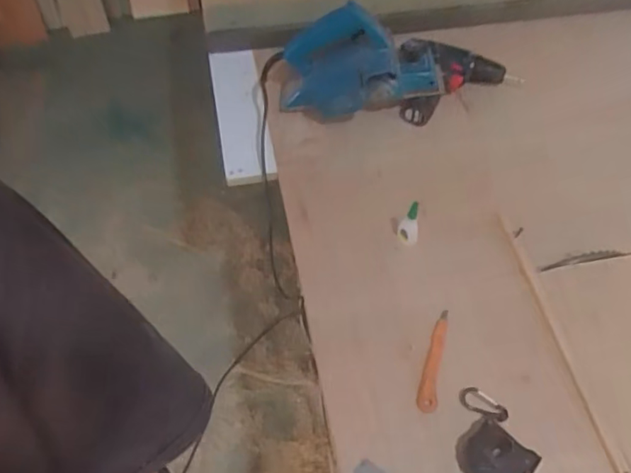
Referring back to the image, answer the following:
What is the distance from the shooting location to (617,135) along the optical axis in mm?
962

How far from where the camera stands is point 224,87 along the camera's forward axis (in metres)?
1.019

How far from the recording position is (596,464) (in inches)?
25.68

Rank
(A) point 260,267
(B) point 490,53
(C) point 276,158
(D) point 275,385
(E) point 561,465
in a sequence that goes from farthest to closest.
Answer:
(A) point 260,267, (D) point 275,385, (B) point 490,53, (C) point 276,158, (E) point 561,465

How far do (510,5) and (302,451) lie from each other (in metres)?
1.155

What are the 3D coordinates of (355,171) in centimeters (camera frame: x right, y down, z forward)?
(6.5, -10.4, 88.0)

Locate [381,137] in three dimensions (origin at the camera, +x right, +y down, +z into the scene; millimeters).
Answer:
(110, -166, 911)

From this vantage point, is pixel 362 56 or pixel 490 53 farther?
pixel 490 53

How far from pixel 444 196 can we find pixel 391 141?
13.5cm

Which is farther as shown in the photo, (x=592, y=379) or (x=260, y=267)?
(x=260, y=267)

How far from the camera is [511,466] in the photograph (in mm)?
606

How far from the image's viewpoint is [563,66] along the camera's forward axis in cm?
102.2

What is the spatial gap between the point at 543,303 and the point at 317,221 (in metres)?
0.352

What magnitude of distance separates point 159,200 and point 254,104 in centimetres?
107.2

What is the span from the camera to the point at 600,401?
69.7 cm

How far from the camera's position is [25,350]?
8.34 inches

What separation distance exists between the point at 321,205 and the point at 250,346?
0.831 m

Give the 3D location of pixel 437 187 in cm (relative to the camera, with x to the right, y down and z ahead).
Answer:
(18.9, -7.6, 84.6)

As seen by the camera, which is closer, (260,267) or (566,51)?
(566,51)

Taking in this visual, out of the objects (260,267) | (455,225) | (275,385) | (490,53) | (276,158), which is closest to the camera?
(455,225)

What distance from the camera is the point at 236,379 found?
5.090 feet

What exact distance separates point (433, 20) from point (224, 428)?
3.670ft

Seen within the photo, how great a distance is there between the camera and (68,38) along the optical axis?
2.519 meters
